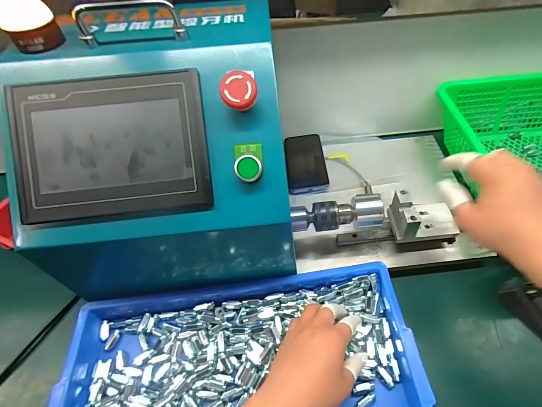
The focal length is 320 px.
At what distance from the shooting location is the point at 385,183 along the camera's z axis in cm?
56.7

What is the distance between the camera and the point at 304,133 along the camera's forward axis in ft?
2.212

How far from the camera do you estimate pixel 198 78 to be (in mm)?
379

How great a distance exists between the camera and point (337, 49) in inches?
25.45

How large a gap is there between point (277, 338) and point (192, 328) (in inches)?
4.89

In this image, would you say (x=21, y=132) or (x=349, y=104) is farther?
(x=349, y=104)

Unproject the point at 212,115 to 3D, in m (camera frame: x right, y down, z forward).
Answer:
(-0.062, -0.095, 0.377)

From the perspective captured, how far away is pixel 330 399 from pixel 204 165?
277mm

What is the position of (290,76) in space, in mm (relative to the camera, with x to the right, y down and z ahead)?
(41, -241, 645)

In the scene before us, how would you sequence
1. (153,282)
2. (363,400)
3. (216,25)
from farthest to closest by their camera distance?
(153,282) > (216,25) > (363,400)

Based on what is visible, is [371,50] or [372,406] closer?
[372,406]

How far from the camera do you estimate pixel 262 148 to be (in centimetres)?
37.0

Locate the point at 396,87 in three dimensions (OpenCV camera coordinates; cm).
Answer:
(26.1, -23.7, 66.1)

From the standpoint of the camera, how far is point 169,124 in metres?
0.372

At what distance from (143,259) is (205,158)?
0.240 metres

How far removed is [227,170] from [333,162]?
0.292 m

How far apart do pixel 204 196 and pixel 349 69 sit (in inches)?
17.90

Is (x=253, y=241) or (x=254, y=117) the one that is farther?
(x=253, y=241)

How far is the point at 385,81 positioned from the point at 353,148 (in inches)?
6.48

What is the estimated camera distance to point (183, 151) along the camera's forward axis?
370mm

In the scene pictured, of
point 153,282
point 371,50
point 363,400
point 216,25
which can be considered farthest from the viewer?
point 371,50

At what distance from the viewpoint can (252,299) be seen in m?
0.461

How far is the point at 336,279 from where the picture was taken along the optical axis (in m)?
0.453
